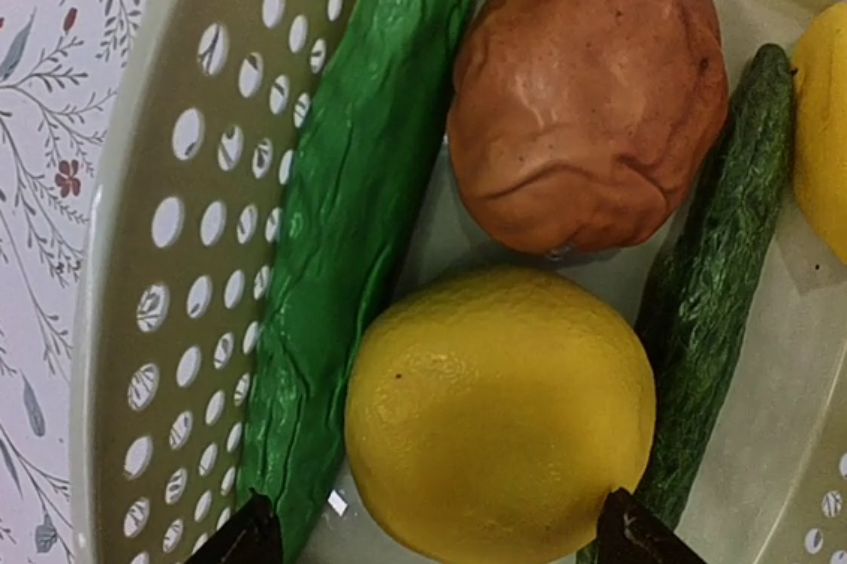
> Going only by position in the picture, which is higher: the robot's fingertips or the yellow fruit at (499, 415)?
the yellow fruit at (499, 415)
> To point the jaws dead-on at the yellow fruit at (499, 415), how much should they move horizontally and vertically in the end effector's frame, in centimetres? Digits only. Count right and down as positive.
+1.1, -2.3
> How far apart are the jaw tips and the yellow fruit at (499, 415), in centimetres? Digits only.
2.6
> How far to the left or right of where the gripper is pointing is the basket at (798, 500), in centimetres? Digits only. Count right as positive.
+13.2
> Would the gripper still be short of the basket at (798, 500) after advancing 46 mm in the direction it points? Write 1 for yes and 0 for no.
0
